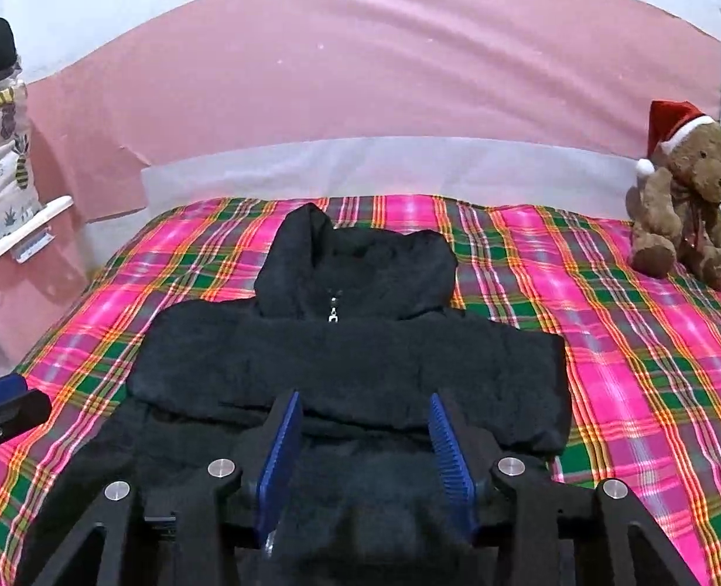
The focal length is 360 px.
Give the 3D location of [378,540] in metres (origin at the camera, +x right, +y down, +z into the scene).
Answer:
(0.013, 0.187, 0.226)

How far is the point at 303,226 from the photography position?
0.571 meters

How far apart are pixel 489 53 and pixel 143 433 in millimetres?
920

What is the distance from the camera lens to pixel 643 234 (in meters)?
0.587

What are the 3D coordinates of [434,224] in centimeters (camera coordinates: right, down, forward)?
(16.0, -15.0, 76.4)

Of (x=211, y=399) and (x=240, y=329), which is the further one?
(x=240, y=329)

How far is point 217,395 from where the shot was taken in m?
0.350

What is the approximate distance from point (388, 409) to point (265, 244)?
490mm

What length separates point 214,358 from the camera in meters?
0.389

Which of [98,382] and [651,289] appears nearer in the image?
[98,382]

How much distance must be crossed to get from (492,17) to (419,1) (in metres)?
0.167

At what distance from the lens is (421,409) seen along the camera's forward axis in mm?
316

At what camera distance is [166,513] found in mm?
60

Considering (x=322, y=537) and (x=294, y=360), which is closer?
(x=322, y=537)

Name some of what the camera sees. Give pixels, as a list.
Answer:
- brown teddy bear (685, 207)

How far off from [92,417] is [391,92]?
0.838 meters

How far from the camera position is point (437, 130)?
2.526 feet

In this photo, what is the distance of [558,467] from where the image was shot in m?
0.296
